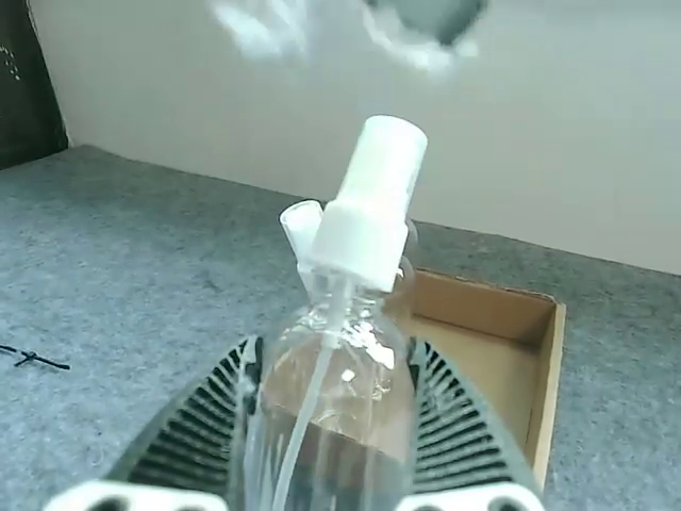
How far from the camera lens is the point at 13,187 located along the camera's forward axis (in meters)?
0.577

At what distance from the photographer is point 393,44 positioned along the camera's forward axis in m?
0.438

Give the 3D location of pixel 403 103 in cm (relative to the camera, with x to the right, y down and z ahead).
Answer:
(4.9, -14.6, 46.0)

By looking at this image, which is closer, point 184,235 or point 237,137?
point 184,235

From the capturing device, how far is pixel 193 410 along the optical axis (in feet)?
0.314

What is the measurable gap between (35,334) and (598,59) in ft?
1.551

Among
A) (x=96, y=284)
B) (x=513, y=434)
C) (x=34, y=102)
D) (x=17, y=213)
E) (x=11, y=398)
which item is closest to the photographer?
(x=513, y=434)

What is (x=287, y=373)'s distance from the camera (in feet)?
0.357

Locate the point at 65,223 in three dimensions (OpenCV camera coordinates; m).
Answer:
(-0.299, -0.034, 0.502)

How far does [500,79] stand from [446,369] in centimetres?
37.0

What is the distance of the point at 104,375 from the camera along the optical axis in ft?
1.039

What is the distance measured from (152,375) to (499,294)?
0.784 ft

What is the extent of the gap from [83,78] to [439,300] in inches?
22.50

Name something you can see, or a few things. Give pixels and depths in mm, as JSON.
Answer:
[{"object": "gripped bottle", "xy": [331, 393], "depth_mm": 107}]

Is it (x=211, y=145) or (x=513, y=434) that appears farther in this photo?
(x=211, y=145)

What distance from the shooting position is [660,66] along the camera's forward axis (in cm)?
35.8

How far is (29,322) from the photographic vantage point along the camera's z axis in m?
0.364

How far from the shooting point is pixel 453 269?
426 millimetres
